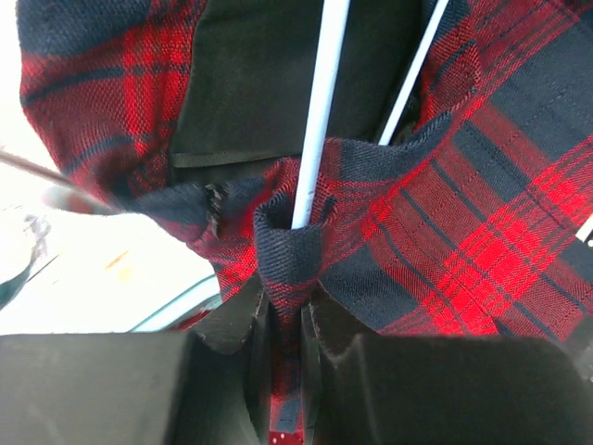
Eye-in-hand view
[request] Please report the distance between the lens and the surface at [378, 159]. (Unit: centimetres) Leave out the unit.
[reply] 11.0
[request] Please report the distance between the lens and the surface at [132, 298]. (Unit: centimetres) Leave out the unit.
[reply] 36.1
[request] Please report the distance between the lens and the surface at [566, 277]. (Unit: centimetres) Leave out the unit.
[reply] 17.4
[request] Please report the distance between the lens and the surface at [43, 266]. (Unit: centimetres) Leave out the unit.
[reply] 37.5
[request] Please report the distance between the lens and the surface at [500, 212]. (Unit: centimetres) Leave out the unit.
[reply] 17.5
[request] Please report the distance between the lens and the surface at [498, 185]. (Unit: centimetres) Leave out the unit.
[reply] 17.4
